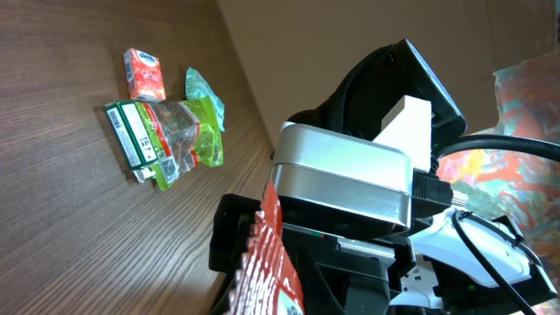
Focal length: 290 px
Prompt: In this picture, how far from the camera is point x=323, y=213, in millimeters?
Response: roughly 97 millimeters

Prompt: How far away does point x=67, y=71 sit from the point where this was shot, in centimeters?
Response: roughly 34.4 centimeters

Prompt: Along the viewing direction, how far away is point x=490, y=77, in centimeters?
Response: roughly 78.7 centimeters

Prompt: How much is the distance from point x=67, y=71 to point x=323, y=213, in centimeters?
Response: roughly 39.1 centimeters

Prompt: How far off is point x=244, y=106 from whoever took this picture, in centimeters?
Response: roughly 81.3 centimeters

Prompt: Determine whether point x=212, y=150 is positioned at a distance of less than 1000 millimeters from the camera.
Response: yes

